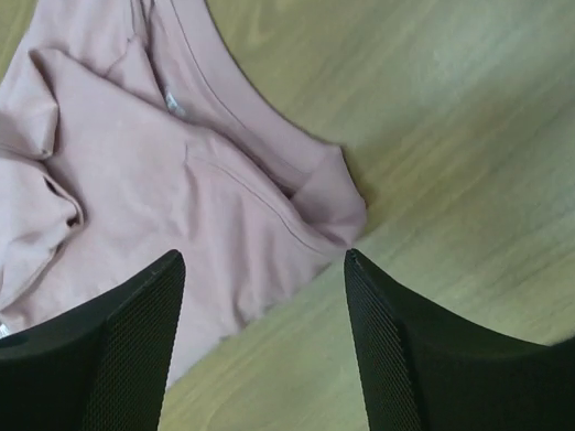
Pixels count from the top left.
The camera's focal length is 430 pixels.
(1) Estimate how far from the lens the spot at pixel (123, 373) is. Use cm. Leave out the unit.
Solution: 9
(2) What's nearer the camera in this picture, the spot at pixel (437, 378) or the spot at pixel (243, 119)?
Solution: spot at pixel (437, 378)
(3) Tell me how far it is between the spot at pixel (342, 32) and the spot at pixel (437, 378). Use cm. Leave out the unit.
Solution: 17
